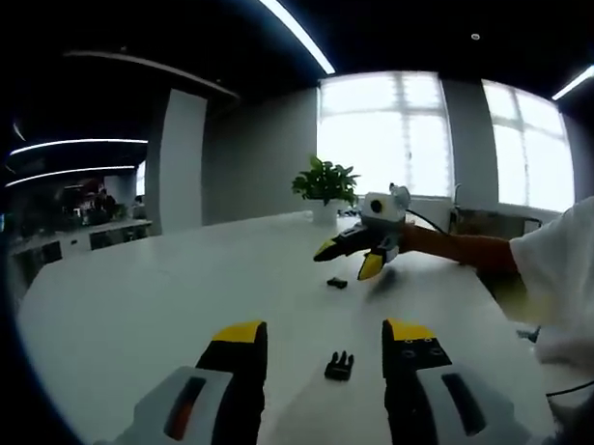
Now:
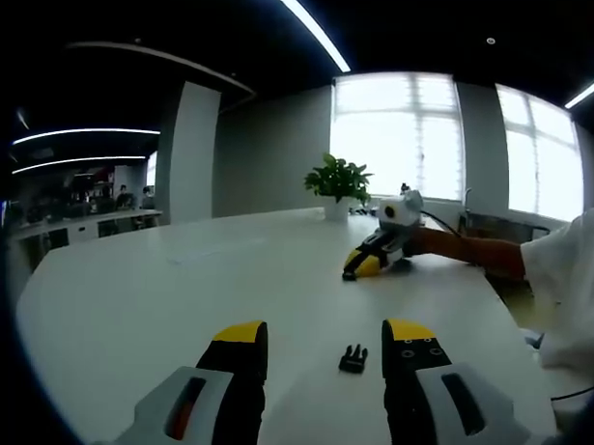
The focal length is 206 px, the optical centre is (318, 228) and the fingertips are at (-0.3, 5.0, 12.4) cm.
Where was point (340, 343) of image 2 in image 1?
[327, 349]
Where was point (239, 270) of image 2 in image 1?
[228, 278]
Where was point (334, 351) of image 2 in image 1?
[320, 359]
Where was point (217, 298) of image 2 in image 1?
[208, 306]
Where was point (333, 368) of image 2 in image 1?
[320, 375]
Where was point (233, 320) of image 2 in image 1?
[230, 321]
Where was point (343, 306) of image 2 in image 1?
[332, 310]
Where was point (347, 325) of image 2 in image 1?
[335, 329]
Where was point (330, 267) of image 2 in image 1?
[319, 271]
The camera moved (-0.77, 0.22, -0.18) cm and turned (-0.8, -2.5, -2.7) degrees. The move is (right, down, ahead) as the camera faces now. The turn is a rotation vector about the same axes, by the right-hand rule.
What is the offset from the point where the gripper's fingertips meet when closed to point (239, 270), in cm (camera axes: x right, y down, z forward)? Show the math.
Match in image 1: (228, 278)
Lens distortion: small
With the camera's turn undone = (228, 278) rotated by (0.8, 2.5, 2.7) degrees = (237, 270)
Shift in x = 237 - 239 = -2 px, too small to triangulate
Depth by eye ≈ 33.8 cm
Right of the camera ≈ -14.0 cm
Down from the camera ≈ 7.5 cm
Offset = (right, down, depth) - fingertips = (-14.0, 7.5, 33.8) - (-0.3, 5.0, 12.4) = (-13.7, 2.5, 21.4) cm
Would the fingertips close on that exact spot? no
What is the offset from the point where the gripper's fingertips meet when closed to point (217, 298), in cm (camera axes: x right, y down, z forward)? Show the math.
Match in image 1: (208, 306)
Lens distortion: too large to triangulate
Depth by eye ≈ 23.6 cm
Right of the camera ≈ -13.2 cm
Down from the camera ≈ 9.3 cm
Offset = (right, down, depth) - fingertips = (-13.2, 9.3, 23.6) - (-0.3, 5.0, 12.4) = (-12.9, 4.3, 11.2) cm
Would the fingertips close on that exact spot? no
